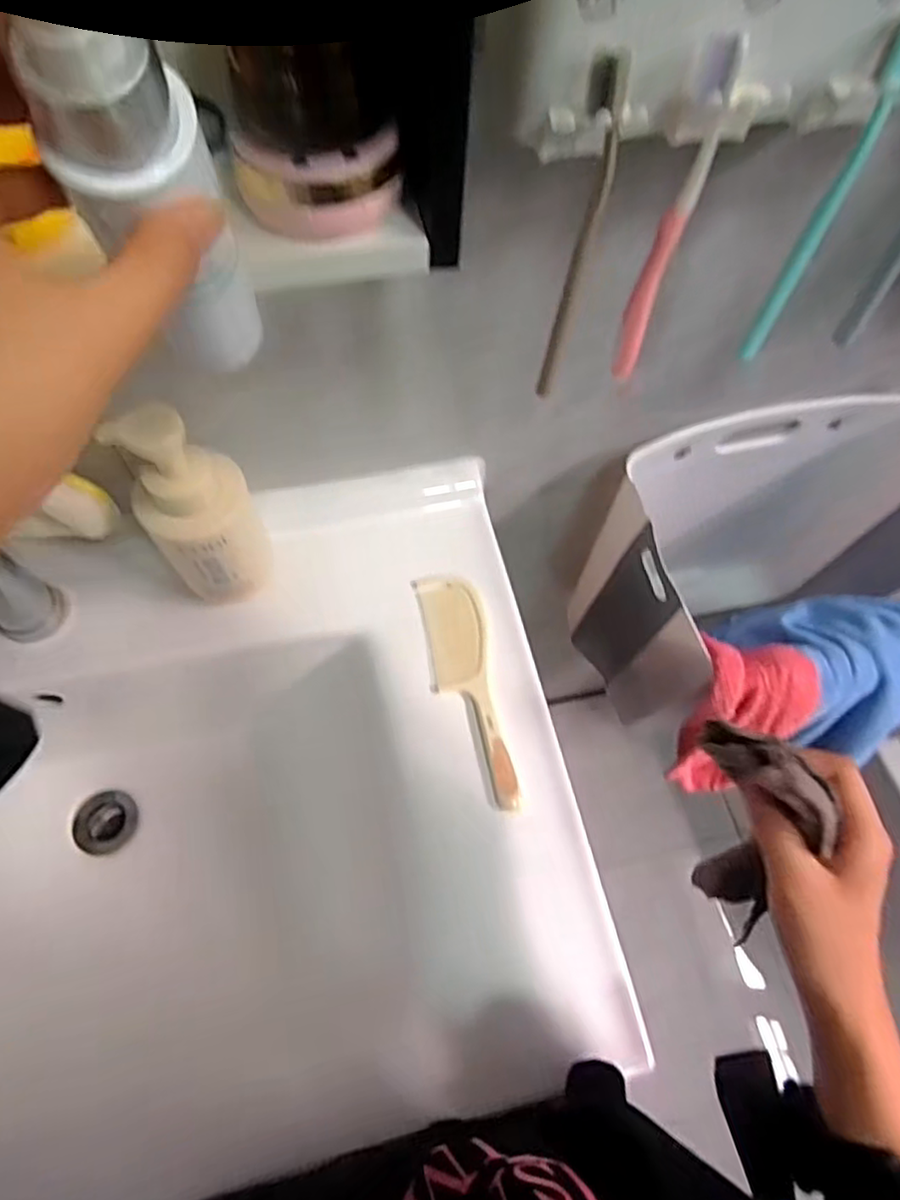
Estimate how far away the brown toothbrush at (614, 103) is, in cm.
34.4
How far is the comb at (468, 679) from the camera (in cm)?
54.7
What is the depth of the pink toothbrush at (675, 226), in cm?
34.6
